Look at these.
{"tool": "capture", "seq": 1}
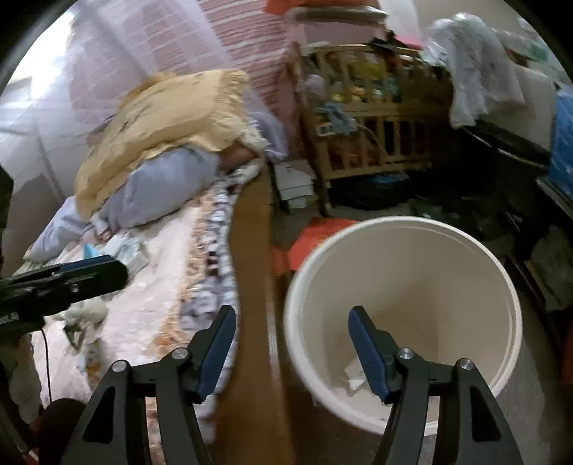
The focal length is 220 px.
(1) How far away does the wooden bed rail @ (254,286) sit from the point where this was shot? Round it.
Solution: 10 in
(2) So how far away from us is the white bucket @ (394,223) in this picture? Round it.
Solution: 11 in
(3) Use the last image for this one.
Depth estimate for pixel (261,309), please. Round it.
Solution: 9 in
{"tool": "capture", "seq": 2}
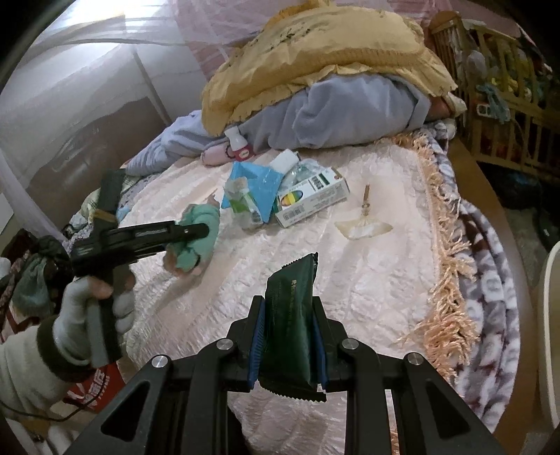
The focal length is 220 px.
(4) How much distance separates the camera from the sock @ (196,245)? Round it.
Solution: 10 in
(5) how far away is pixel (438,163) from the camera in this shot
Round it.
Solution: 9 in
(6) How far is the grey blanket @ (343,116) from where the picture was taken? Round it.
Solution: 12 in
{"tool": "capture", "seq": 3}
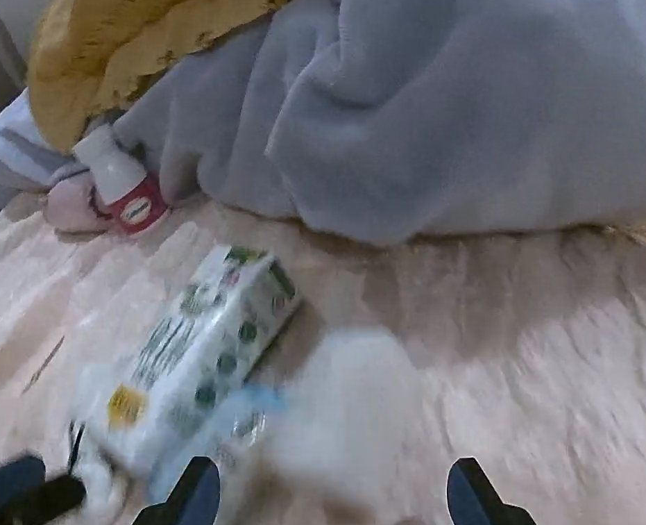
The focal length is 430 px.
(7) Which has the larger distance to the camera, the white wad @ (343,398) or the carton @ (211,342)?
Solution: the carton
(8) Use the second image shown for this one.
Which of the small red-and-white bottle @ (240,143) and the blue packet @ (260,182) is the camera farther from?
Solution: the small red-and-white bottle
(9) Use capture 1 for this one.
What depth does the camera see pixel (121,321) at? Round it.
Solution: 10 in
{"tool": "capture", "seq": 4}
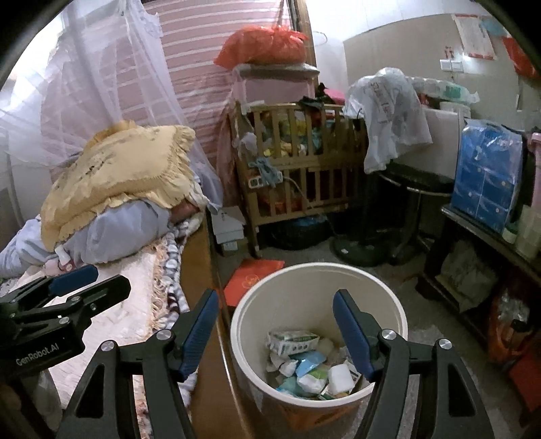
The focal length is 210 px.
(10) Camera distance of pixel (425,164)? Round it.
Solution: 31 in
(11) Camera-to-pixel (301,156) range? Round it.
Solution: 40 in
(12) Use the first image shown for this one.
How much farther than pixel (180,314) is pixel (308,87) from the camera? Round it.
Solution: 18 in
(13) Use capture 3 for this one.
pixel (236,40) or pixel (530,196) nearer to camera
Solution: pixel (530,196)
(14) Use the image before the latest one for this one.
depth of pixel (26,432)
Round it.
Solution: 9 in
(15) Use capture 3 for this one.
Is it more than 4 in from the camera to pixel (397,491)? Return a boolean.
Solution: true
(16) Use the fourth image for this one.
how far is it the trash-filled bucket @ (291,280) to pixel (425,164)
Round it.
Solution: 37 in
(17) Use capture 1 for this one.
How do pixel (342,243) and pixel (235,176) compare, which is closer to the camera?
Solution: pixel (342,243)
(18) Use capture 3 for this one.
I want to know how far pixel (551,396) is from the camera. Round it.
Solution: 5 in
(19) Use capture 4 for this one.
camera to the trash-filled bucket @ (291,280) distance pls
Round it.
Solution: 15 in
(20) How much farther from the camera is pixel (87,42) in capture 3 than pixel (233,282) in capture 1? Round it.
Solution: 2 in
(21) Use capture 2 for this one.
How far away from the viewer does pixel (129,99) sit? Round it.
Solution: 51 in
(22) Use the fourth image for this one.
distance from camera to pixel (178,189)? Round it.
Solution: 19 in
